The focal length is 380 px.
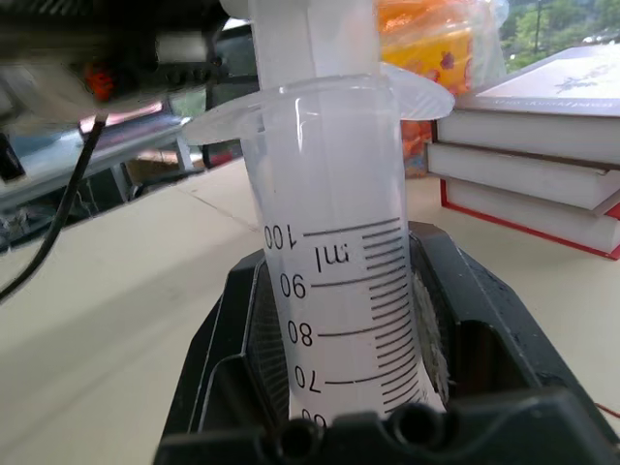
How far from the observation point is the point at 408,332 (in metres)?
0.082

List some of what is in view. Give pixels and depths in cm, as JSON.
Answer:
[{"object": "syringe", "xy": [334, 252], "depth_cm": 7.5}]

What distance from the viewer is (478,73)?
41.9 cm

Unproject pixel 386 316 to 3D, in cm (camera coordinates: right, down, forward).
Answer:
(1.7, 1.7, 7.9)

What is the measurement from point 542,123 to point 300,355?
298 millimetres

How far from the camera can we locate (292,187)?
0.249 feet

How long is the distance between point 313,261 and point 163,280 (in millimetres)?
356

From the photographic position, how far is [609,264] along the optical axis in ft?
0.883

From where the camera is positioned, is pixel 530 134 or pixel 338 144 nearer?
pixel 338 144

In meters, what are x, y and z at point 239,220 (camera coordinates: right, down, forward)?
(-0.085, -0.015, 0.502)

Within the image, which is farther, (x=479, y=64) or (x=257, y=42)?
(x=479, y=64)

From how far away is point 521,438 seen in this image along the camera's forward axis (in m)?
0.051

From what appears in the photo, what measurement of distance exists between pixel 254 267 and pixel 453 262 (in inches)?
1.60

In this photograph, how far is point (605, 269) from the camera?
0.264 metres

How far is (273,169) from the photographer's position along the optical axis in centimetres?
7.8

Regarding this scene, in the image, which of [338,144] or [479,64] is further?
[479,64]

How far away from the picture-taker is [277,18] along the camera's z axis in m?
0.075
